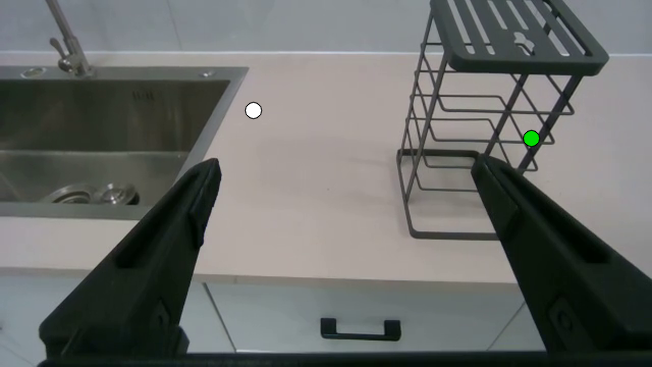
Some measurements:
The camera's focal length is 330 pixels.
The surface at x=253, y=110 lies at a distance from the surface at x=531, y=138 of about 43.8 centimeters.
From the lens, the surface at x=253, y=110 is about 56.1 centimeters away.
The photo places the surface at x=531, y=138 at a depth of 49.4 centimeters.
